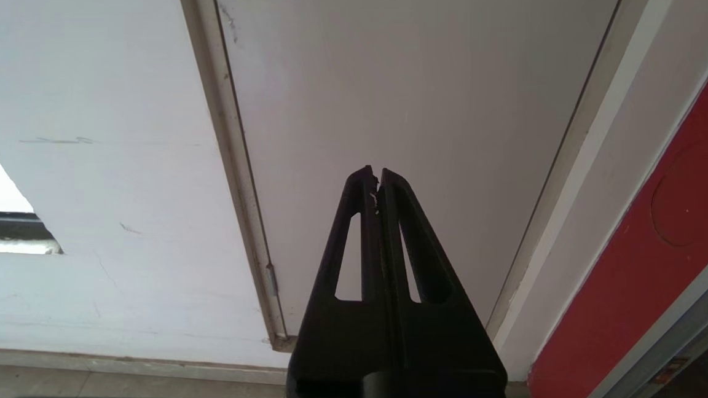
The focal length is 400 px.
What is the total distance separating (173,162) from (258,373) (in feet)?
2.371

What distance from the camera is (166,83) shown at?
1.844 feet

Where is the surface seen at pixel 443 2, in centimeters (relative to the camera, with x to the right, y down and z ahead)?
(11.2, -24.8, 50.5)

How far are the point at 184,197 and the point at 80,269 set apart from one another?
0.383 meters

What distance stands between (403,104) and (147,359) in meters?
1.049

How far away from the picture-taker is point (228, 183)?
0.677 m

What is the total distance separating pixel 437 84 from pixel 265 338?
76.3cm

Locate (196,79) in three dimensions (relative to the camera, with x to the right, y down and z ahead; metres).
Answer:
(-0.222, -0.169, 0.556)

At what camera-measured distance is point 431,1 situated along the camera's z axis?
50.4cm

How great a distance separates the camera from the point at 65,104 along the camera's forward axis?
0.592 m

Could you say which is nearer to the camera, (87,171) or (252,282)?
(87,171)

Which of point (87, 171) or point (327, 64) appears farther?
point (87, 171)

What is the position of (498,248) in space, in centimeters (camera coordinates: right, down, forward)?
(28.1, 9.6, 78.8)

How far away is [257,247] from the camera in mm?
826

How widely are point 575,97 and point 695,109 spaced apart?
0.139m

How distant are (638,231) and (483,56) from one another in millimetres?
369

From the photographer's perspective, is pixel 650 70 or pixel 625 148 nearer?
pixel 650 70

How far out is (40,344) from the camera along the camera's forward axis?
3.671 feet

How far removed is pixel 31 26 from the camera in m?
0.517

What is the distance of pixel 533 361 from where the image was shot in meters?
0.984

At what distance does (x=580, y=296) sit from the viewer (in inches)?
30.79

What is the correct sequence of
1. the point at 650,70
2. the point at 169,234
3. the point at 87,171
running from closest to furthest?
the point at 650,70 < the point at 87,171 < the point at 169,234

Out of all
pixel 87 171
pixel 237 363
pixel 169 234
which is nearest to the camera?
pixel 87 171
